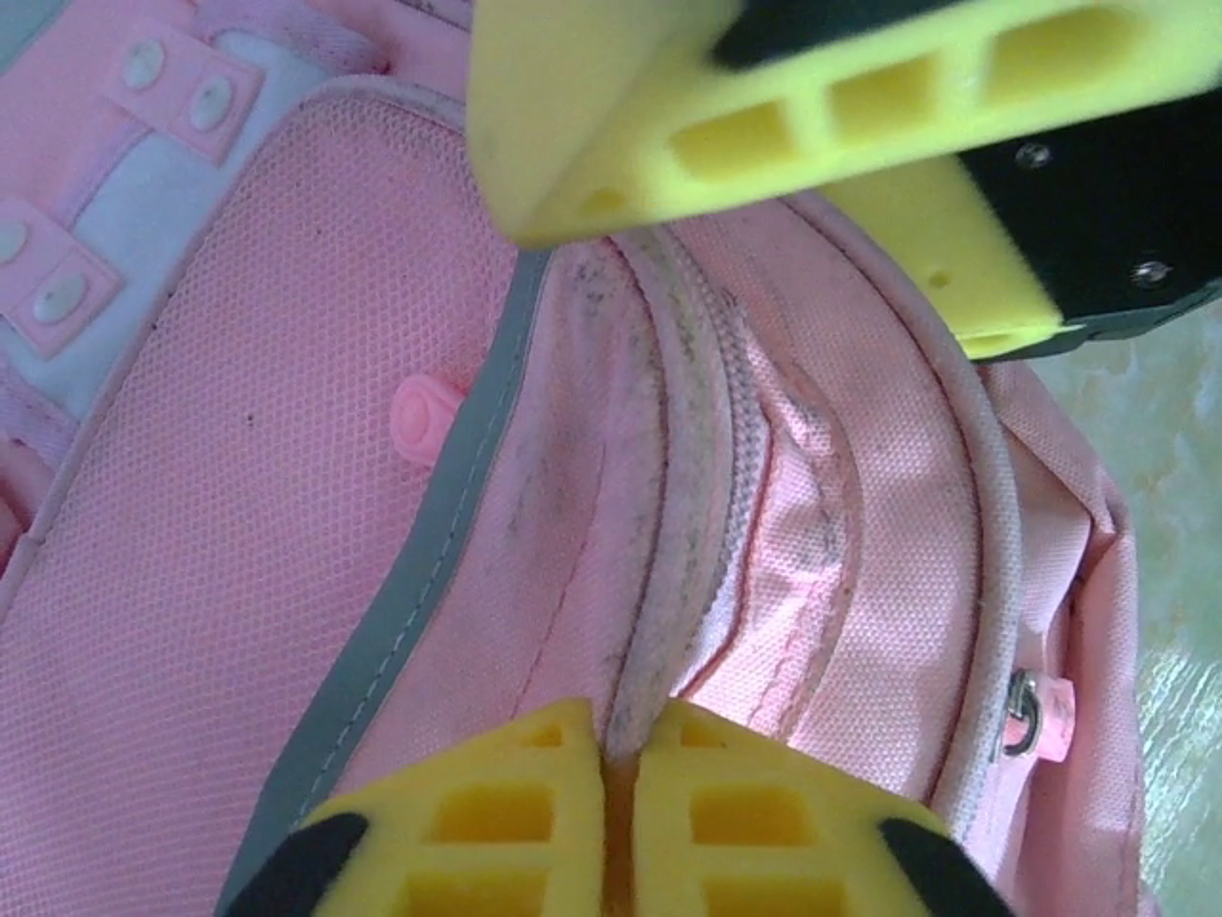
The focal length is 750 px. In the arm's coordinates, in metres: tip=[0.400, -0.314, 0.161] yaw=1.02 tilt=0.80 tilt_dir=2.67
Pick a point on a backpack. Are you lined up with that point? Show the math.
Backpack: pixel (287, 478)
Spot straight below the gripper: (619, 692)
Error right in the picture ≈ -0.069 m
Error up in the picture ≈ 0.038 m
Picture right, in the arm's axes = (cos(yaw), sin(yaw)) = (cos(1.02), sin(1.02)) = (0.523, 0.852)
Picture up, in the arm's axes = (-sin(yaw), cos(yaw)) = (-0.852, 0.523)
Move = error right × picture right + error up × picture up = -0.069 × (0.523, 0.852) + 0.038 × (-0.852, 0.523) = (-0.068, -0.039) m
Target = tip + move = (0.400, -0.314) + (-0.068, -0.039) = (0.332, -0.353) m
Distance to move = √((-0.068)² + (-0.039)²) = 0.078 m
Lined up (within 0.02 m)? 0.078 ≥ 0.02, so no
